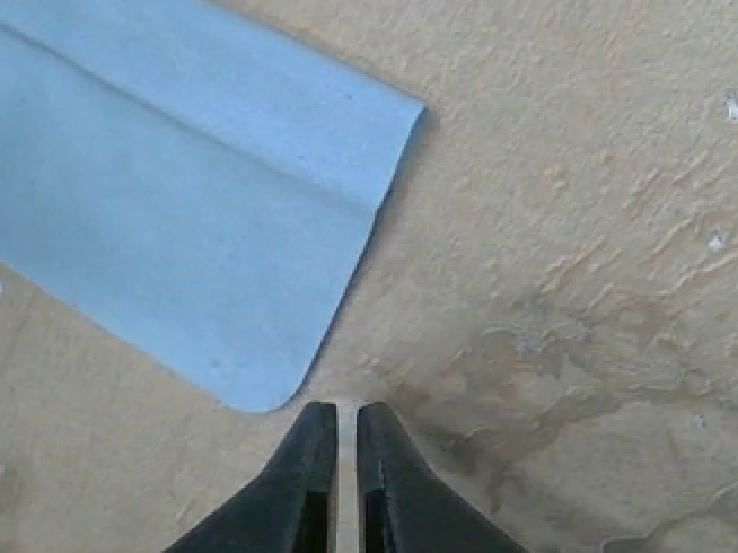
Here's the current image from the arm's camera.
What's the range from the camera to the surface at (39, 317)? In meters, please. The z-distance from the camera to the surface at (39, 317) is 0.182 m.
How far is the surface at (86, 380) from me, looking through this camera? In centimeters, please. The distance between the lens and the surface at (86, 380) is 18.2 cm.
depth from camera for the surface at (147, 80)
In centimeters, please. The z-distance from the camera to the surface at (147, 80) is 16.0 cm.
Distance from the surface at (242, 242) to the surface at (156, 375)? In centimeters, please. A string stretched from the surface at (156, 375) to the surface at (242, 242) would measure 3.5 cm.
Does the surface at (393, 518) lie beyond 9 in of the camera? No.
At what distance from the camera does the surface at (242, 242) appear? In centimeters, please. The distance between the lens and the surface at (242, 242) is 16.2 cm.
